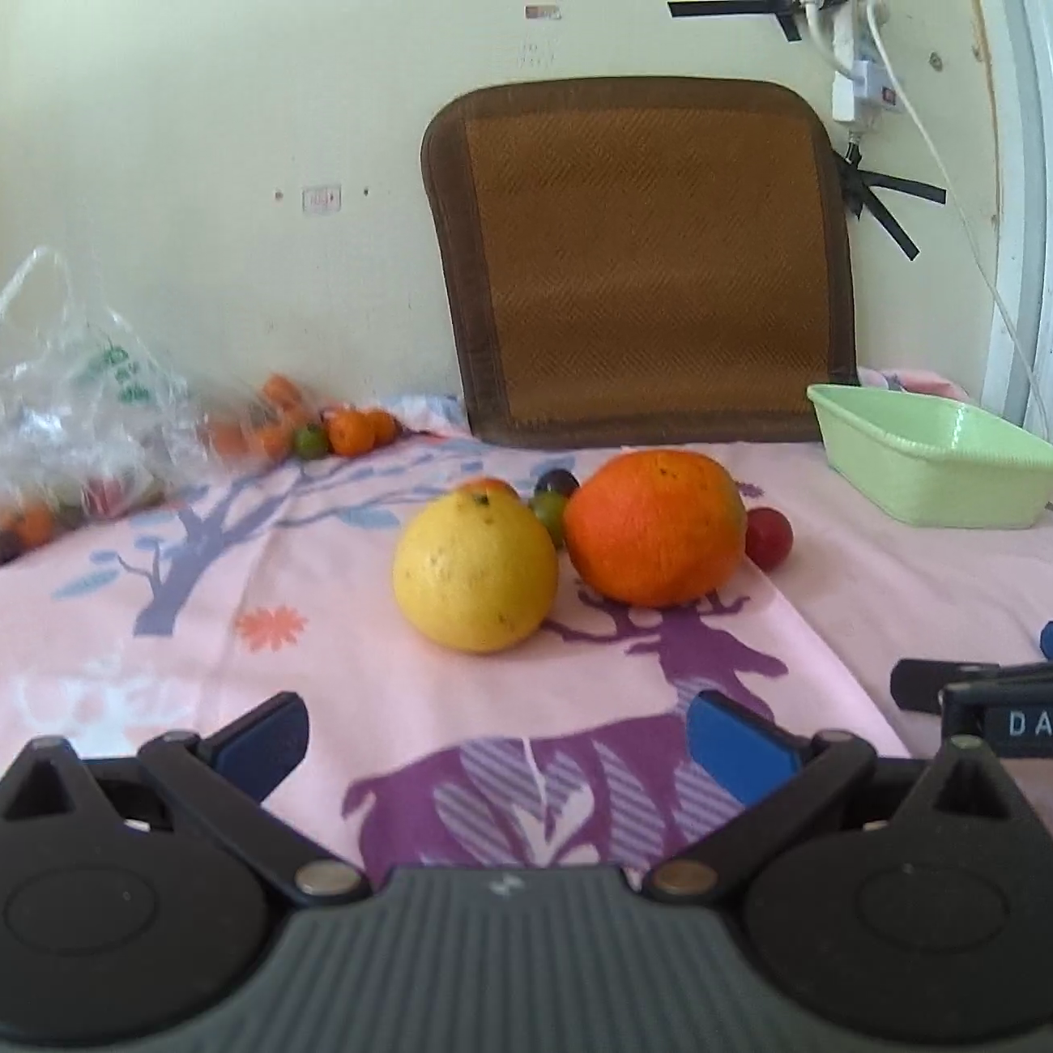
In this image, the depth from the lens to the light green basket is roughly 27.5 centimetres.
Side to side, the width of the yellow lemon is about 6.1 centimetres.
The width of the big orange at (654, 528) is 7.3 centimetres.
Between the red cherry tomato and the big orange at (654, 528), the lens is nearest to the big orange.
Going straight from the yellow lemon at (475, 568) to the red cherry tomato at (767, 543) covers 14.6 centimetres.
